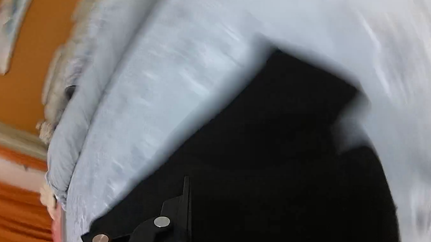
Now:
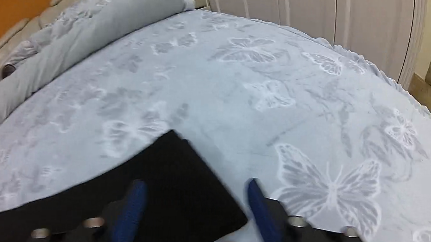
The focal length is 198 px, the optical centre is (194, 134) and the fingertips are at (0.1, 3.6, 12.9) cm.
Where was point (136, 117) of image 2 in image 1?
[210, 49]
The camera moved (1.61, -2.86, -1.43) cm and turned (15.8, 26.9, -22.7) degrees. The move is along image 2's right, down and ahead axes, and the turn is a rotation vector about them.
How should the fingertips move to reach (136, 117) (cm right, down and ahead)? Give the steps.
Same point in image 1: (210, 49)
Lens distortion: too large to triangulate
Estimated depth ≈ 29.8 cm
Right of the camera ≈ -9.0 cm
Down from the camera ≈ -2.5 cm
From the fingertips = (right, down, depth) − fingertips = (-9.0, -2.5, 29.8) − (0.1, 3.6, 12.9) = (-9.1, -6.1, 16.9) cm
Would the fingertips close on that exact spot? no
